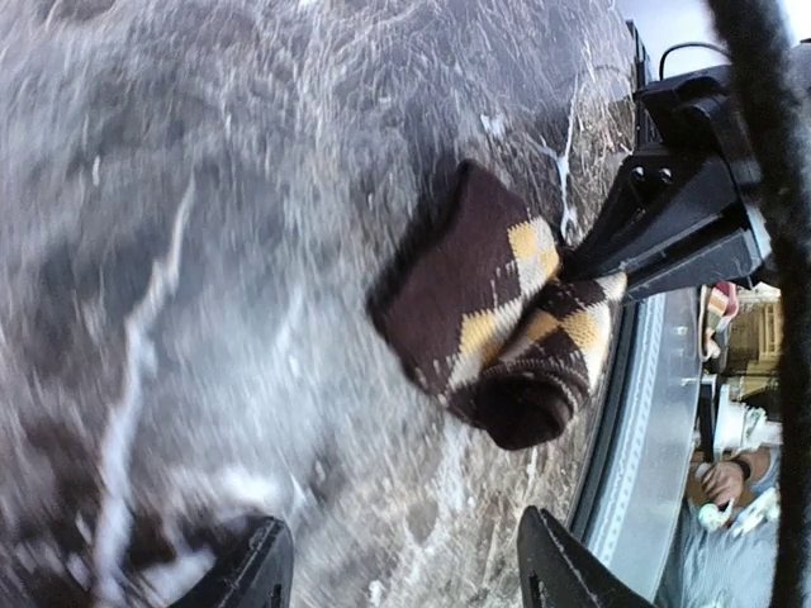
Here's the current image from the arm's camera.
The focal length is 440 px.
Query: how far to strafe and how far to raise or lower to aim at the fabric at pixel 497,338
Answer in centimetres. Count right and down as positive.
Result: +3.1, -1.9
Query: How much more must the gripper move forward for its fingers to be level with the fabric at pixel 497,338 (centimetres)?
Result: 6.0
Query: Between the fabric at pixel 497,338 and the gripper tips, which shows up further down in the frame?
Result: the gripper tips
